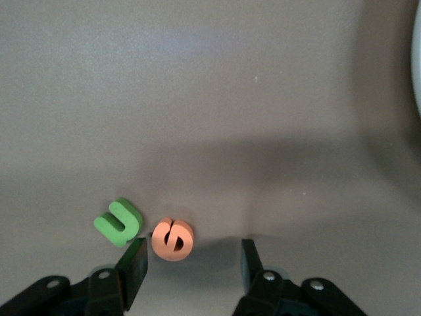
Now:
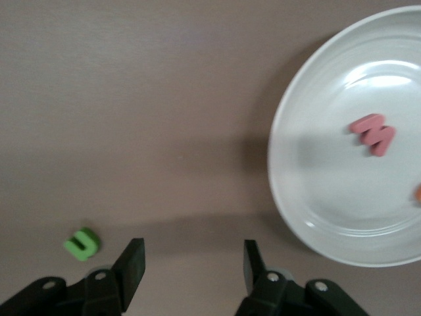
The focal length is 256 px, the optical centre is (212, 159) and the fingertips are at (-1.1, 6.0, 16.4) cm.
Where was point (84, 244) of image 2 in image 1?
[122, 222]
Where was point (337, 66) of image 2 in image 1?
out of view
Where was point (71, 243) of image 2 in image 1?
[104, 220]
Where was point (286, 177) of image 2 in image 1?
out of view
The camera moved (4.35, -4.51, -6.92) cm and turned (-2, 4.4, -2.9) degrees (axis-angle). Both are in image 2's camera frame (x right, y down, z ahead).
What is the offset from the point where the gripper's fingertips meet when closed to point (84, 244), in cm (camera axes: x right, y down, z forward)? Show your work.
Same point in image 1: (122, 222)
Lens distortion: small
With the camera's turn undone = (122, 222) rotated by (2, -4.4, 2.9) degrees = (97, 209)
Disparity in y = 209 − 244 = -35 px
Pixels from centre = 209 − 159 = 50 px
Depth = (focal length × move down − pixels from centre × move ahead) ÷ disparity = (256 × (-4.51) − 50 × (-6.92)) ÷ (-35) = (-1154.56 − (-346)) ÷ (-35) = -808.56 ÷ (-35) = 23.1 cm
Right of the camera ≈ -11.7 cm
Down from the camera ≈ 7.8 cm
From the fingertips = (right, down, depth) − fingertips = (-11.7, 7.8, 23.1) − (-1.1, 6.0, 16.4) = (-10.6, 1.8, 6.7) cm
Between the fingers? no
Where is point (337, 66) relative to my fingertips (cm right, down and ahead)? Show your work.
Same point in image 1: out of view, so can't triangulate
Depth ≈ 19.2 cm
Right of the camera ≈ 9.5 cm
Down from the camera ≈ -7.1 cm
From the fingertips = (right, down, depth) − fingertips = (9.5, -7.1, 19.2) − (-1.1, 6.0, 16.4) = (10.6, -13.1, 2.8) cm
Between the fingers? no
